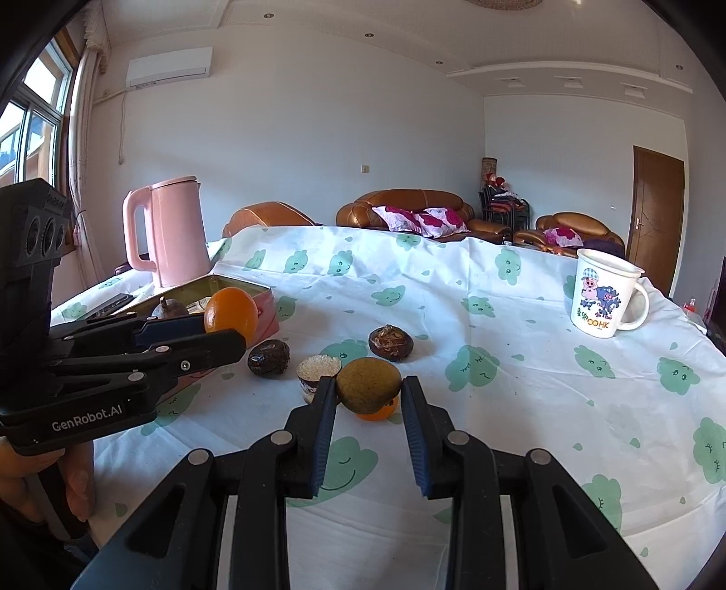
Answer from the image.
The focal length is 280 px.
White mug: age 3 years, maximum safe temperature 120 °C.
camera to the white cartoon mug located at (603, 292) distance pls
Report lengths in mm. 243
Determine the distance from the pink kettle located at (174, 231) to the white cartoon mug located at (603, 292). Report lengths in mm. 699
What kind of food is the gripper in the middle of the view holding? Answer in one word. Fruit
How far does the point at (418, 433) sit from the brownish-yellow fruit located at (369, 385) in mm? 33
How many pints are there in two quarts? There are four pints in two quarts.
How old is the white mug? 3 years
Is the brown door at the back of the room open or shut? Shut
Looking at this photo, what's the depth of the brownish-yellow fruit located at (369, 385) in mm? 113
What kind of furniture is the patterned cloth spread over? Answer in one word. Table
